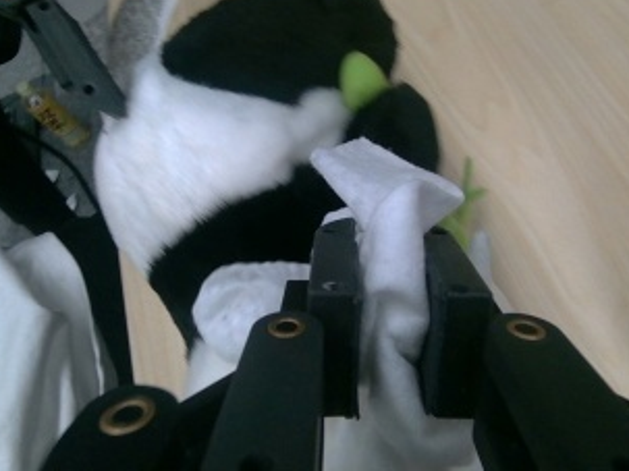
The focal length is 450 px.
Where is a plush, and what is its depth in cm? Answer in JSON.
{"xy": [262, 88], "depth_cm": 13.5}
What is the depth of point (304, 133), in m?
0.134
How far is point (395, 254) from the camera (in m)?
0.083
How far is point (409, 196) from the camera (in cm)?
8.7
